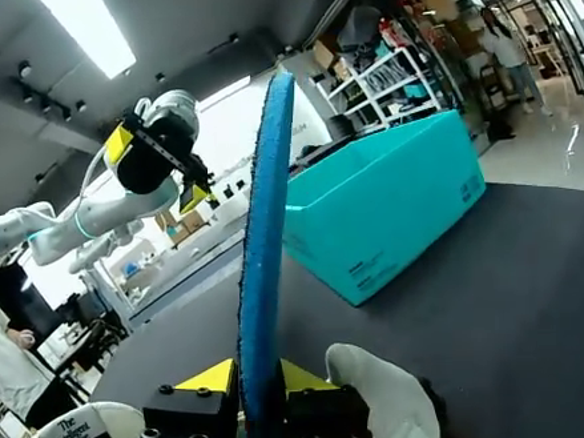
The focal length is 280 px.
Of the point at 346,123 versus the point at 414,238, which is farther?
the point at 346,123

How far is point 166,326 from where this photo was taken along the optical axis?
671 mm

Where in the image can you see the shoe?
(386,417)

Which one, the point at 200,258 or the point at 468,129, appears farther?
the point at 468,129

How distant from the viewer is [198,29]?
3420 millimetres

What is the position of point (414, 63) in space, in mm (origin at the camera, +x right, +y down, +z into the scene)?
(1388, -1758, 2554)

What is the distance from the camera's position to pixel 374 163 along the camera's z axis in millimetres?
312

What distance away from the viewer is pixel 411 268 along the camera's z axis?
1.094 feet

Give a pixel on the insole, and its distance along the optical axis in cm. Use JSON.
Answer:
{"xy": [265, 222], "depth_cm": 8.1}

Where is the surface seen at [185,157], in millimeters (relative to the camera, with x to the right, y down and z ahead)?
(-135, -83, 340)

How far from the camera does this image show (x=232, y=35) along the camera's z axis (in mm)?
4174

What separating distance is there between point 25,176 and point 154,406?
5.432m

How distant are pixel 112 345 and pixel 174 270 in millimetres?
3468

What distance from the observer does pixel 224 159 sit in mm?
4592

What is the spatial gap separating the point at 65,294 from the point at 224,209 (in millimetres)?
4549

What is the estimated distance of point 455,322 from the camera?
0.702 feet

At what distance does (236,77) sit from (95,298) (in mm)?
4269

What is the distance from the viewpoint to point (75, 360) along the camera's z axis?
1236mm

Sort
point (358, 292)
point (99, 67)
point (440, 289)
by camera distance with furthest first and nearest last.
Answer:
1. point (99, 67)
2. point (358, 292)
3. point (440, 289)
